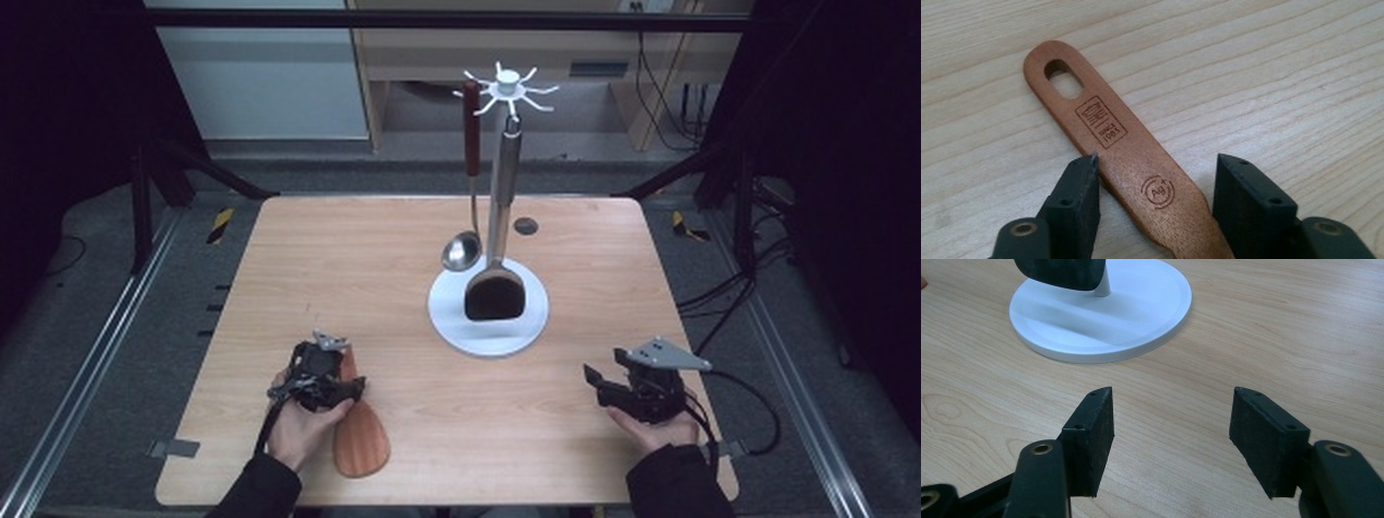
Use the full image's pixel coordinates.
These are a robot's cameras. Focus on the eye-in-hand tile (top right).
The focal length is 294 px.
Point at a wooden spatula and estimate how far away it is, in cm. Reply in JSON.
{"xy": [1138, 182], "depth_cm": 10.5}
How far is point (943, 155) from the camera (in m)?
0.12
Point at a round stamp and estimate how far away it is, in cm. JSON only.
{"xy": [1159, 190], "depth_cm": 10.4}
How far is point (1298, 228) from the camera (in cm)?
6.7
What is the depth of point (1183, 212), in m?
0.10
